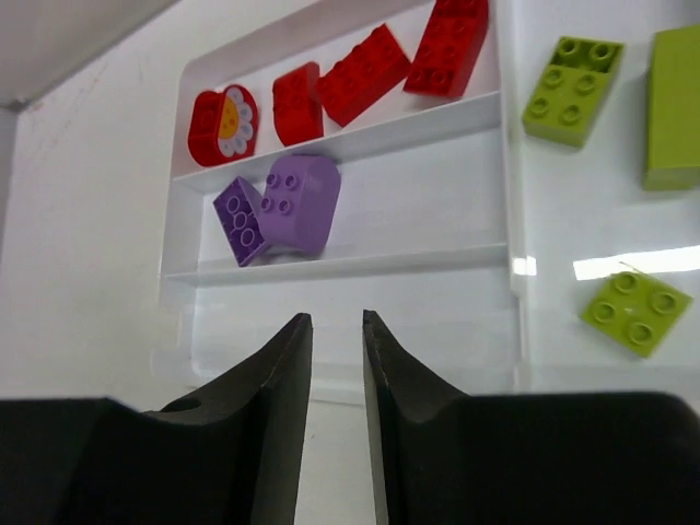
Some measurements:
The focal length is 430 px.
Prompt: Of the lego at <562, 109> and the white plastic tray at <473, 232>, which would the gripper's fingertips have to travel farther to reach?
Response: the lego

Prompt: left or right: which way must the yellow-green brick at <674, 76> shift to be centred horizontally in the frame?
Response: left

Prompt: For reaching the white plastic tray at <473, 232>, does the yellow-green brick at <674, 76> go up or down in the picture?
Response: down

